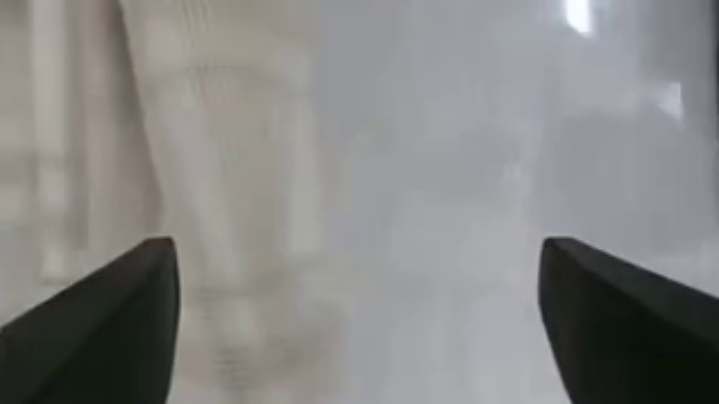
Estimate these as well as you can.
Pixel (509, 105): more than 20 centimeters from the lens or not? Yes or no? Yes.
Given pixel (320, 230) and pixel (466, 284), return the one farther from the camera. pixel (466, 284)
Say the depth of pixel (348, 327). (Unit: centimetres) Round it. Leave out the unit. 21
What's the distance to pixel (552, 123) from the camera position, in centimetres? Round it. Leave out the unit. 27
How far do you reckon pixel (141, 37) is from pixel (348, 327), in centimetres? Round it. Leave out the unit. 10
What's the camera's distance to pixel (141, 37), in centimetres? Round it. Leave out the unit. 17
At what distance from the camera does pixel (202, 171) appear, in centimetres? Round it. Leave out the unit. 18
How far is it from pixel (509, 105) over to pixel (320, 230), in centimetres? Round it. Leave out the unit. 9
